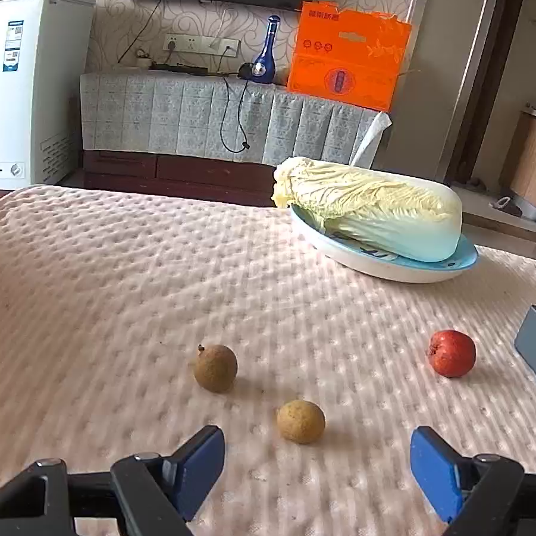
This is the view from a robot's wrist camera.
When the yellowish-brown round fruit seen at column 300, row 421 and the blue plate seen at column 379, row 265 are compared by camera distance, the farther is the blue plate.
A grasp on the red fruit seen at column 451, row 353 requires a jaw opening of about 4 centimetres.
The camera is separated from the Chinese cabbage seen at column 373, row 206 by 42 centimetres.
From the yellowish-brown round fruit seen at column 300, row 421 to the red fruit seen at column 451, row 353 it is 13 centimetres.
